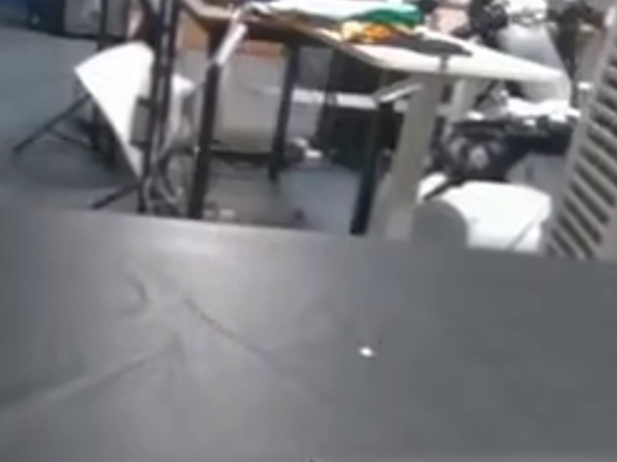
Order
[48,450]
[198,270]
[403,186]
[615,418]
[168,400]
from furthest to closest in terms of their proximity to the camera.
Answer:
[403,186], [198,270], [615,418], [168,400], [48,450]

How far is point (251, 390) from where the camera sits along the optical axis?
0.414 metres

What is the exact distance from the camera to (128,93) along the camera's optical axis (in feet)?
10.771

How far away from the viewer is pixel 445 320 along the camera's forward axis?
53.5 cm

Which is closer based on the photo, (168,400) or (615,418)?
(168,400)

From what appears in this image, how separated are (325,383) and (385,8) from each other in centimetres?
151.7

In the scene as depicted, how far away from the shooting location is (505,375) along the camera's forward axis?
482 millimetres

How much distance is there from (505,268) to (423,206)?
216.7cm

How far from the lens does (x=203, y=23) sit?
7.221ft

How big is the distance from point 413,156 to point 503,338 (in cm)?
123.4

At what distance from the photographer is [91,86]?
3.122 metres

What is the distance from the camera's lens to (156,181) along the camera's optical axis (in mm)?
2356

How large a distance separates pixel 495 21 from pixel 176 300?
221.6cm

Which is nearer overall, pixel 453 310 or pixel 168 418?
pixel 168 418

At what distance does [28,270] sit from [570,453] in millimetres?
312

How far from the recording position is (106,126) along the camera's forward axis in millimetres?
3515

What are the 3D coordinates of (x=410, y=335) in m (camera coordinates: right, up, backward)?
(0.057, -0.062, -0.507)

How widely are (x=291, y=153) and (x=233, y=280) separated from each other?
10.982 feet

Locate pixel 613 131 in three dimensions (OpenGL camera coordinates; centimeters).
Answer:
(42.2, 13.9, -131.8)

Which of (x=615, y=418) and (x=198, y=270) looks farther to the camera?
(x=198, y=270)

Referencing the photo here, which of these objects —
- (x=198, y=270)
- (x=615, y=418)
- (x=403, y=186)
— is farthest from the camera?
(x=403, y=186)

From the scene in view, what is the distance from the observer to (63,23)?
616.8 centimetres

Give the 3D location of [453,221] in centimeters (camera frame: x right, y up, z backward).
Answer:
(43.7, 2.6, -278.5)
